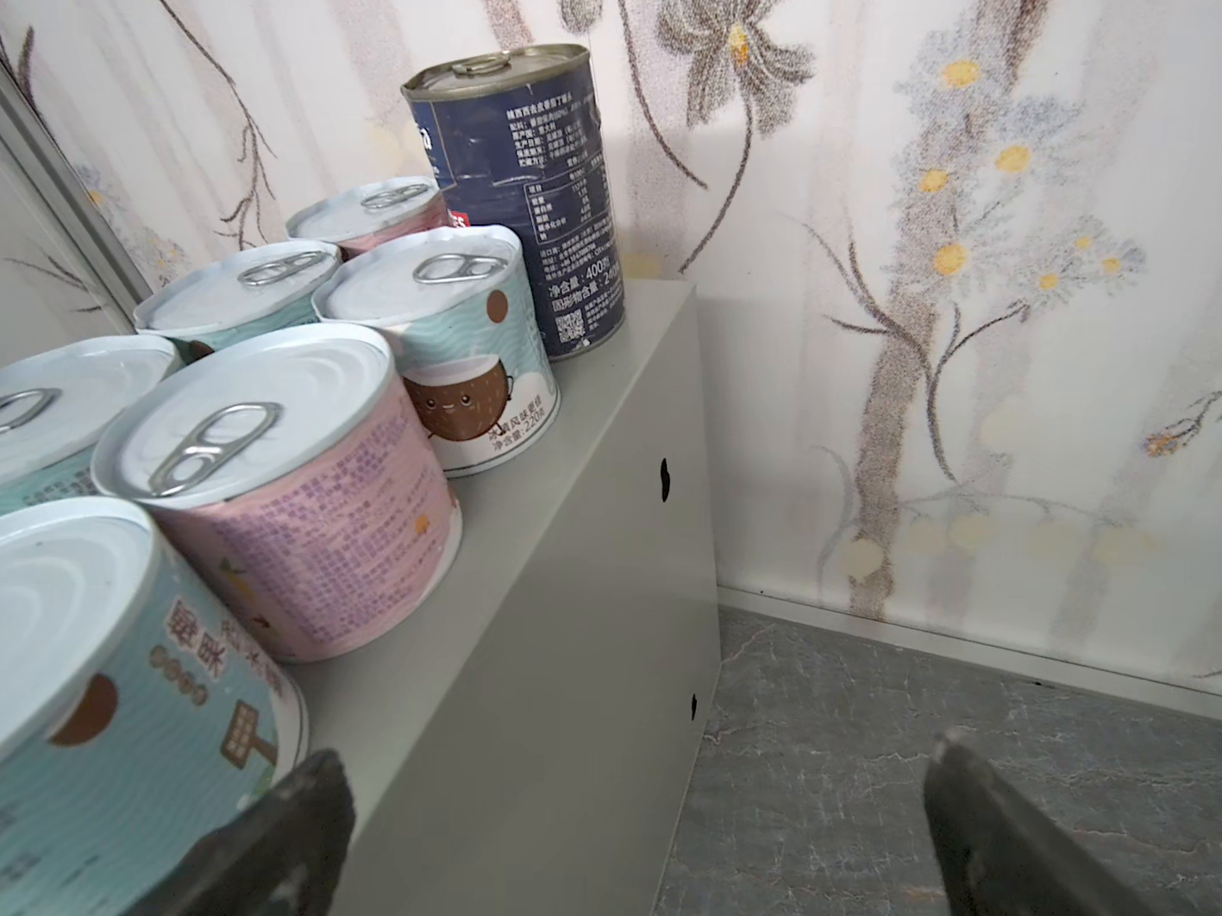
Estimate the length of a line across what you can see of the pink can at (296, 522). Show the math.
Real size ≈ 9.5 cm
Endpoints: (212, 355), (358, 646)
Size in pixels = sqrt((358 - 212)^2 + (646 - 355)^2) = 326 px
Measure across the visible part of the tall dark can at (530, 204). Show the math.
Real size ≈ 6.4 cm
Endpoints: (456, 219), (608, 190)
Size in pixels = sqrt((608 - 456)^2 + (219 - 190)^2) = 155 px
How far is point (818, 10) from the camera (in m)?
0.327
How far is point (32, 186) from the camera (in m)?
0.585
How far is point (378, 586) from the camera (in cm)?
16.3
